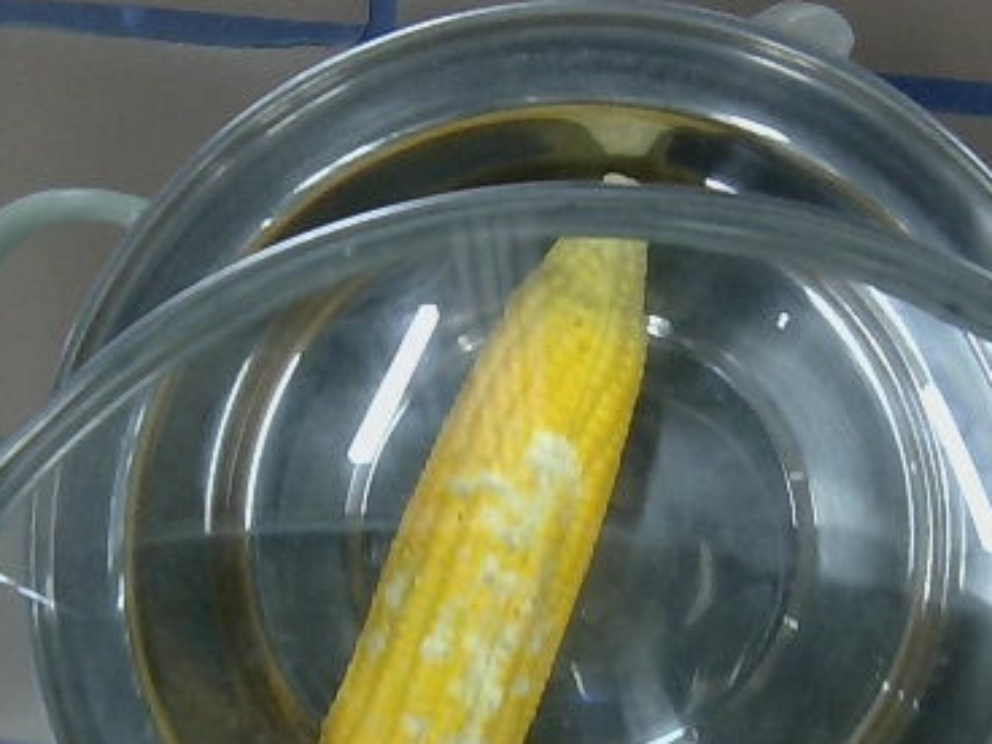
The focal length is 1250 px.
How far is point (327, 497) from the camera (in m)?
0.295
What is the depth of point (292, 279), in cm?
18.7
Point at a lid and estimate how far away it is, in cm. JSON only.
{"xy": [944, 640], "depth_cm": 28.4}
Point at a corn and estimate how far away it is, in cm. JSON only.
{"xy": [483, 572], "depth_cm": 30.5}
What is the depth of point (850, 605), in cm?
29.7
